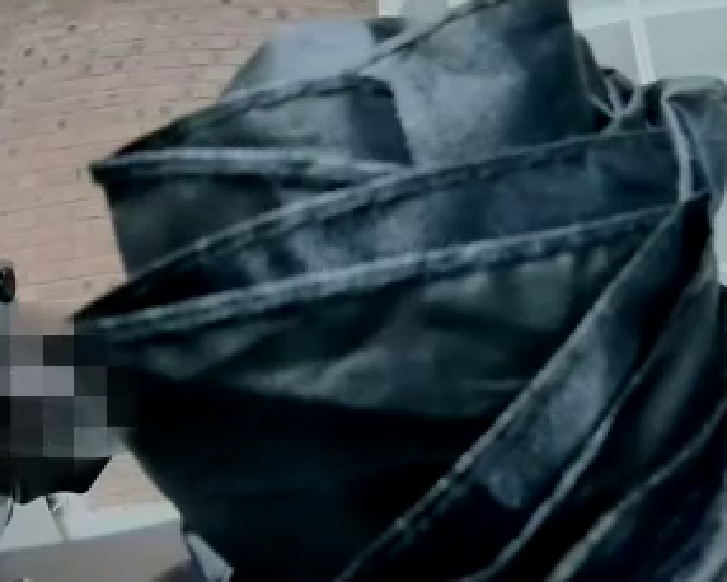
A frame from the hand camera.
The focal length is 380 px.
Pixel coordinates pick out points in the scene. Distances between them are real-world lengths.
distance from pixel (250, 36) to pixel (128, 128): 49.1 cm
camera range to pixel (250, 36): 120.4 cm
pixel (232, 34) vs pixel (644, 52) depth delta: 60.3 cm
